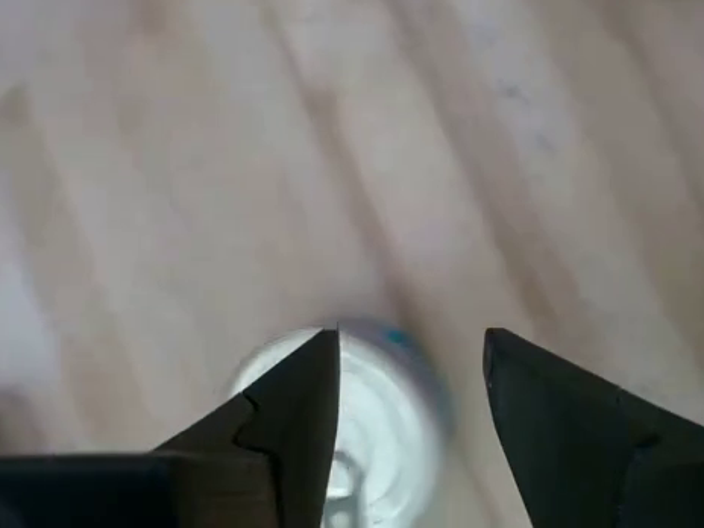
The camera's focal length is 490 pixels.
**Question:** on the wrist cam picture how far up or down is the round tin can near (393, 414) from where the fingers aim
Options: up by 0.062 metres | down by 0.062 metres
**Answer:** down by 0.062 metres

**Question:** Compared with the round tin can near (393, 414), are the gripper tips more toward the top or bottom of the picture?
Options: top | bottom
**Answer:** top

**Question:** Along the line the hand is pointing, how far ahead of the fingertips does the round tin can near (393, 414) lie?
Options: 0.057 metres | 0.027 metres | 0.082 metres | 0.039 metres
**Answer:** 0.057 metres

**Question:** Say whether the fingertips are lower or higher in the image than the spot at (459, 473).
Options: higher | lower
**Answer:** higher

